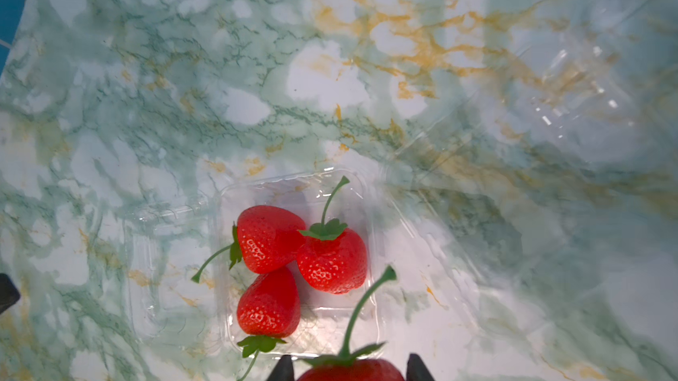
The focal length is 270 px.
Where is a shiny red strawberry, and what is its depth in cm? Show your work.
Position in the image: (268, 304)
Edge pixels: (240, 327), (296, 328)
Size in pixels = √((296 − 240)² + (328 − 327)²) = 56 px
True size ≈ 3.4 cm
Distance from the camera = focal length × true size / size in pixels = 270 × 3.4 / 56 = 16.4 cm
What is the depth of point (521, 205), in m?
0.149
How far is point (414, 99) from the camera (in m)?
0.163
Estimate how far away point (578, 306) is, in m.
0.142
